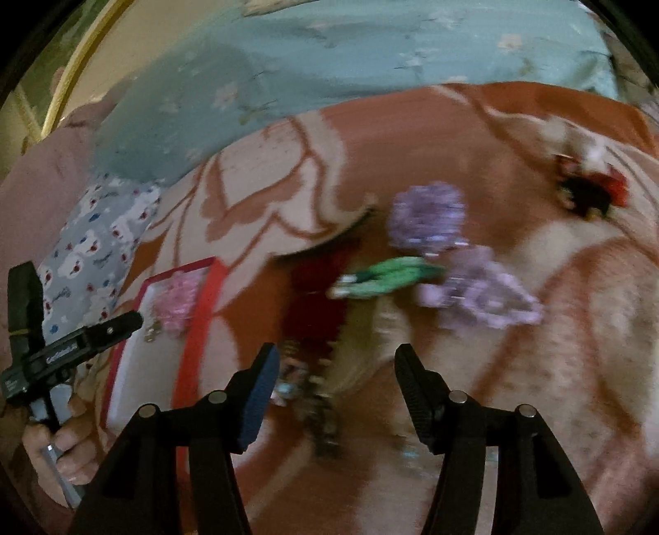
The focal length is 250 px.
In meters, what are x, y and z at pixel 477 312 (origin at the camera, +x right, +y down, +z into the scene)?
(0.098, 0.020, 0.154)

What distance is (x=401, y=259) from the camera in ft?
0.680

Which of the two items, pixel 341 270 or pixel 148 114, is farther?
pixel 148 114

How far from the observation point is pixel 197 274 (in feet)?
1.103

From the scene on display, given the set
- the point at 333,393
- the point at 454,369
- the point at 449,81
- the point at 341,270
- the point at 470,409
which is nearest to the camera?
the point at 470,409

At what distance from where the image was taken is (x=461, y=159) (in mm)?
259

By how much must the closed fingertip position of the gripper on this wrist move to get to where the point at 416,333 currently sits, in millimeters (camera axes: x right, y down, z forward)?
(63, 2, 58)

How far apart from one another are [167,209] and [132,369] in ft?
1.296

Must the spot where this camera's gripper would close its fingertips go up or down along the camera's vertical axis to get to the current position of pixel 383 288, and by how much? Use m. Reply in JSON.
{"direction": "up", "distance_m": 0.033}

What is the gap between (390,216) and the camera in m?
0.275

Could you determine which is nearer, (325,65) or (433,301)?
(433,301)

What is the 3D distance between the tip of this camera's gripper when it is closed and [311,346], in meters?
0.109

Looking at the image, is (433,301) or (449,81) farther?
(449,81)

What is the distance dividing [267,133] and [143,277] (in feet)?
1.291

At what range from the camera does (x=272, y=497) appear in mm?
155

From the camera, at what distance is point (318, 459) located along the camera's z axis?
162 millimetres

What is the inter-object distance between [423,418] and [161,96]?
66.3 centimetres

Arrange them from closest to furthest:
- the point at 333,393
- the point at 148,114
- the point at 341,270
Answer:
1. the point at 333,393
2. the point at 341,270
3. the point at 148,114

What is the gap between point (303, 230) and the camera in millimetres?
331

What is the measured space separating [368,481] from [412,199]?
236mm

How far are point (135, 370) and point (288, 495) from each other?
1.044ft

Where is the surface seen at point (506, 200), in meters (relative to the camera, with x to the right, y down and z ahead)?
(0.174, -0.084, 0.205)

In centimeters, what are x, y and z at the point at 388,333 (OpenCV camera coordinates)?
(3.9, 3.6, 17.6)

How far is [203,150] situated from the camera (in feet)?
1.541

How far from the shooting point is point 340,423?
17.2cm

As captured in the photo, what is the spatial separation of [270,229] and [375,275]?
20.5cm

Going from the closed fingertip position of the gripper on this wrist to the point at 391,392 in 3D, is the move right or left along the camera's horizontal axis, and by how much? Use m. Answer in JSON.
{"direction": "right", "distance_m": 0.041}
